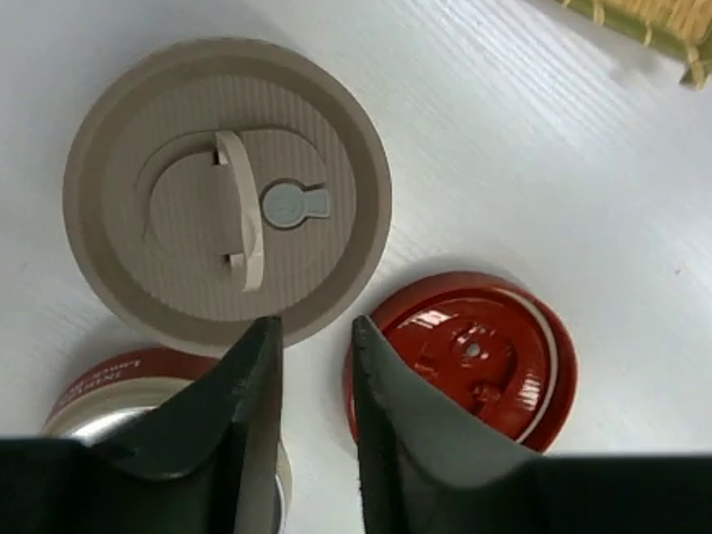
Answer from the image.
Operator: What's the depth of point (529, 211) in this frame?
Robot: Estimated at 12.3 inches.
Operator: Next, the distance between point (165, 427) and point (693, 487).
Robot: ~2.7 inches
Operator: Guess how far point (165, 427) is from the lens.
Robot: That's 3.3 inches.
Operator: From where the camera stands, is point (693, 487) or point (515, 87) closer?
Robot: Point (693, 487) is closer.
